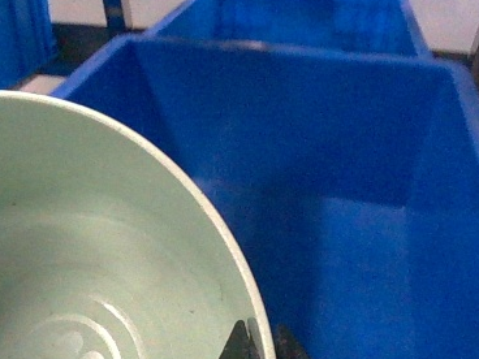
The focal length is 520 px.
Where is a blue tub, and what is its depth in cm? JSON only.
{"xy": [342, 17], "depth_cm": 91.5}
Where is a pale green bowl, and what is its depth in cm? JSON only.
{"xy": [18, 293], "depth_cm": 13.6}
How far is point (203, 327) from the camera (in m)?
0.12
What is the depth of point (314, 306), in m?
0.48
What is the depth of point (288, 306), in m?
0.48
